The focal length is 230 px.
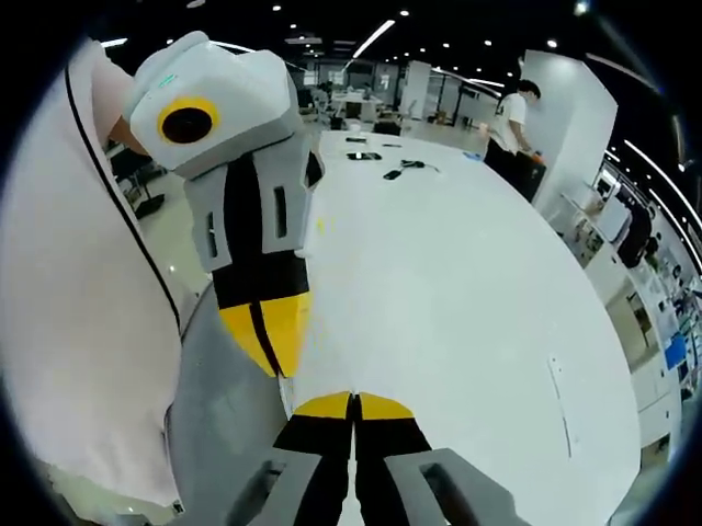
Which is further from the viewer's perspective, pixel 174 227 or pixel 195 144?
pixel 174 227

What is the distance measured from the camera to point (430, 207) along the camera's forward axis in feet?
2.44

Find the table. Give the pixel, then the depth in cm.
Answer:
(461, 296), 49.7 cm

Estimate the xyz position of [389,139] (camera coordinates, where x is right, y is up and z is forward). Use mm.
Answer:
(257, 966, 1335)

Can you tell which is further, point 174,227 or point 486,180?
point 174,227

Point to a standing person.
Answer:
(510,111)

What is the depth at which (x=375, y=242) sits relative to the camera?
0.59 m

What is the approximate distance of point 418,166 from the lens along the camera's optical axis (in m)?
1.01

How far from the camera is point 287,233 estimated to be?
0.11 metres

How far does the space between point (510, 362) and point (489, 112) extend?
7.13 metres

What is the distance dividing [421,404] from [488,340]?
0.21 meters

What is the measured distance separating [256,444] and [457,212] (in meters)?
0.88

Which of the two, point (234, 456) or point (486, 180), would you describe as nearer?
point (234, 456)

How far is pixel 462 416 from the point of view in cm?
32.2

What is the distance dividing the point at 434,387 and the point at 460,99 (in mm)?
7218

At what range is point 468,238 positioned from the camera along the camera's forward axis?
655 mm

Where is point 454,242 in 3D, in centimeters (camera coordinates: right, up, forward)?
(30.2, 11.7, 62.7)

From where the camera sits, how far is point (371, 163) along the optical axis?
0.96 meters

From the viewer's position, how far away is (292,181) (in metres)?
0.10
